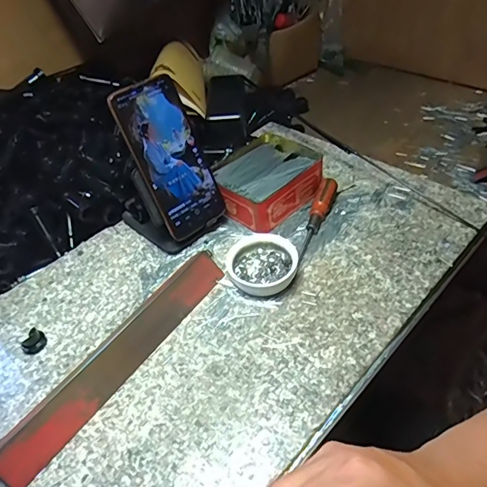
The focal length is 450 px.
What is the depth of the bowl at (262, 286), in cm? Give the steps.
Opposite edges: (225, 265), (297, 265)
Actual size across the view ≈ 7.5 cm
Size in pixels = 297 - 225 = 72 px
Depth = focal length × actual size / size in pixels = 450 × 7.5 / 72 = 46.9 cm
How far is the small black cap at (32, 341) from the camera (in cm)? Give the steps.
Opposite edges: (42, 331), (26, 354)
Actual size across the view ≈ 2.7 cm
Size in pixels = √((42 - 26)² + (354 - 331)²) = 28 px
Depth = focal length × actual size / size in pixels = 450 × 2.7 / 28 = 43.4 cm
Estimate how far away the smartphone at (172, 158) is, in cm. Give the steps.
Opposite edges: (135, 83), (204, 227)
Actual size across the view ≈ 17.3 cm
Size in pixels = √((204 - 135)² + (227 - 83)²) = 160 px
Depth = focal length × actual size / size in pixels = 450 × 17.3 / 160 = 48.7 cm
